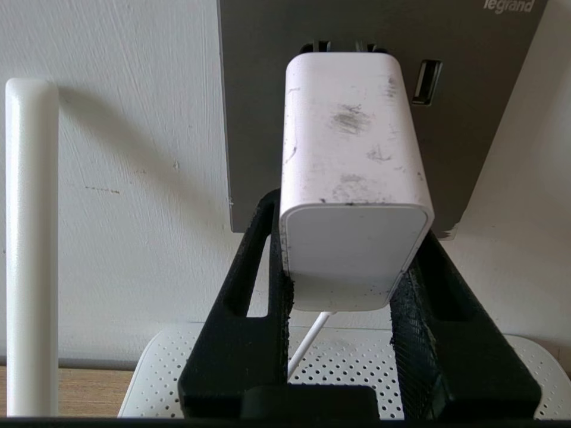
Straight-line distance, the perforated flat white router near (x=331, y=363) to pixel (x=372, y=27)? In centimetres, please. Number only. 16.2
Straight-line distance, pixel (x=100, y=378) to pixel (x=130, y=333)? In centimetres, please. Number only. 3.6
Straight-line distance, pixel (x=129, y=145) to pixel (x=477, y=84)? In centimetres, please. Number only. 11.7
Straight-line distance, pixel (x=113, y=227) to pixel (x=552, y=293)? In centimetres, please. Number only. 20.6
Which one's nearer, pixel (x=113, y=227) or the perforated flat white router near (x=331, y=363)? pixel (x=113, y=227)
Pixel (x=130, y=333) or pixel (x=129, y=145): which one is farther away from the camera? pixel (x=130, y=333)
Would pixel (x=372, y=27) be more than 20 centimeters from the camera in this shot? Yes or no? no
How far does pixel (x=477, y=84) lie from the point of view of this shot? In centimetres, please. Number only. 11.2
